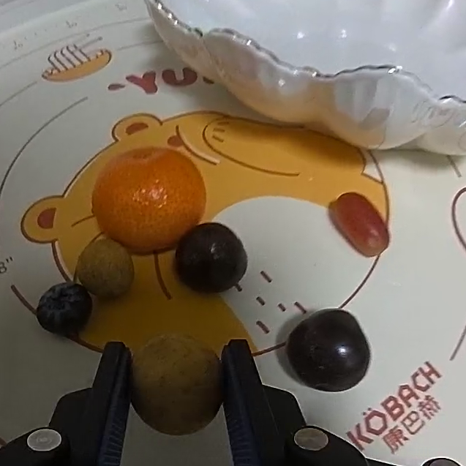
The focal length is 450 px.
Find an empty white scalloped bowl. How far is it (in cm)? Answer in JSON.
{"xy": [359, 25], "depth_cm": 30.5}
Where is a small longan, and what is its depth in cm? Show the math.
Pixel: (104, 268)
Opposite edges: (80, 253), (131, 286)
Apparent size = √((131 − 80)² + (286 − 253)²) = 61 px
True size ≈ 2.3 cm
Depth = focal length × true size / apparent size = 450 × 2.3 / 61 = 17.0 cm
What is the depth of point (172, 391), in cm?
10.8
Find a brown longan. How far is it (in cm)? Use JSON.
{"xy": [176, 384], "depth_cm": 10.8}
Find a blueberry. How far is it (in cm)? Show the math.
Pixel: (64, 307)
Opposite edges: (52, 333), (77, 283)
Apparent size = √((77 − 52)² + (333 − 283)²) = 56 px
True size ≈ 2.1 cm
Depth = focal length × true size / apparent size = 450 × 2.1 / 56 = 16.9 cm
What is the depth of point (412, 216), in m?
0.19
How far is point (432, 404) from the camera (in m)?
0.14
